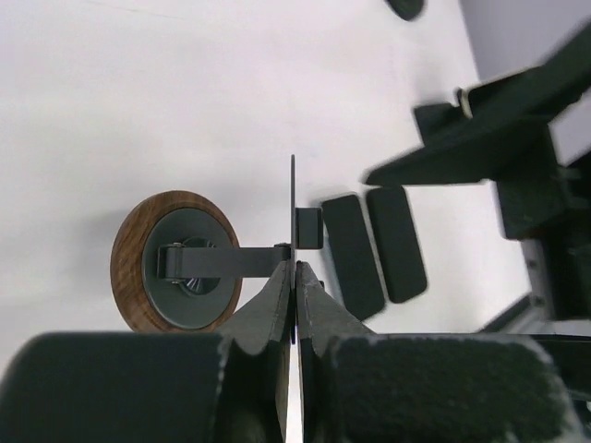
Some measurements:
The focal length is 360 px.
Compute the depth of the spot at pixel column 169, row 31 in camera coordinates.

0.334 metres.

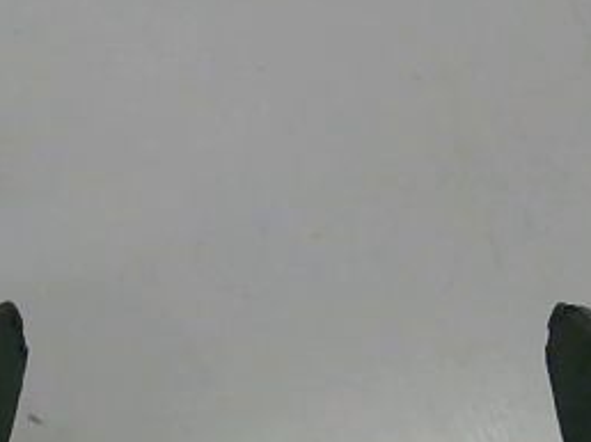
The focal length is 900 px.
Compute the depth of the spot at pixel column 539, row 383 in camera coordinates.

0.369 metres.

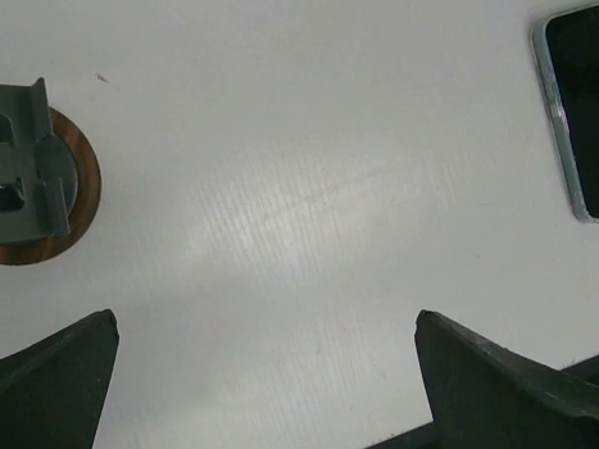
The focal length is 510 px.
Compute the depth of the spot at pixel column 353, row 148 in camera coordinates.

0.333 metres.

